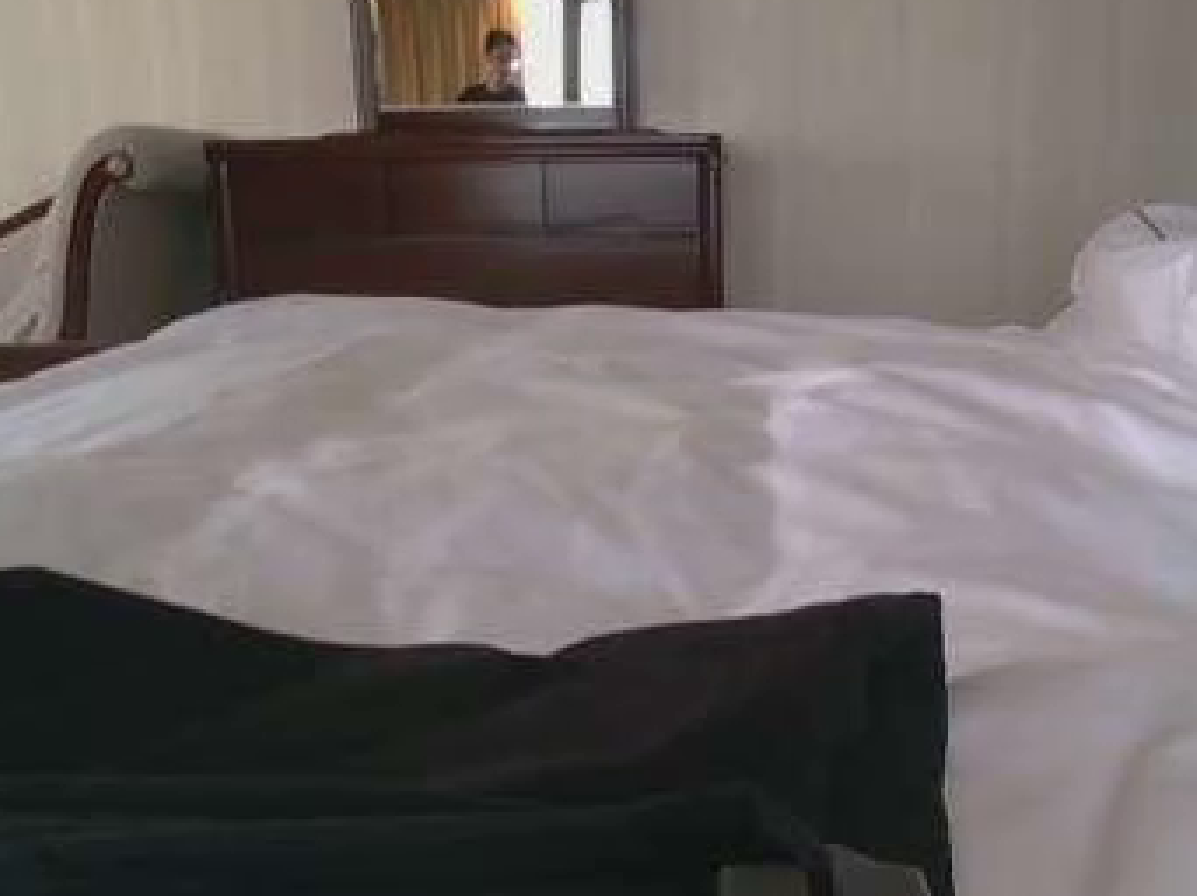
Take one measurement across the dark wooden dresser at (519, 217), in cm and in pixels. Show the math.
Physical size ≈ 114.6 cm
Edges: (218, 217), (719, 217)
Size in the image = 719 − 218 = 501 px
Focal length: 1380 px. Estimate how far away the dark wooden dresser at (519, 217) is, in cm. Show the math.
Distance = focal length × physical size ÷ size in the image = 1380 × 114.6 ÷ 501 = 315.7 cm
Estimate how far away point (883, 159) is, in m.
3.52
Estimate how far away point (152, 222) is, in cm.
306.3
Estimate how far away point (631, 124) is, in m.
3.45
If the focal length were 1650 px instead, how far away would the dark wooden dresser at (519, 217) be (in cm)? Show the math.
Distance = focal length × physical size ÷ size in the image = 1650 × 114.6 ÷ 501 = 377.4 cm
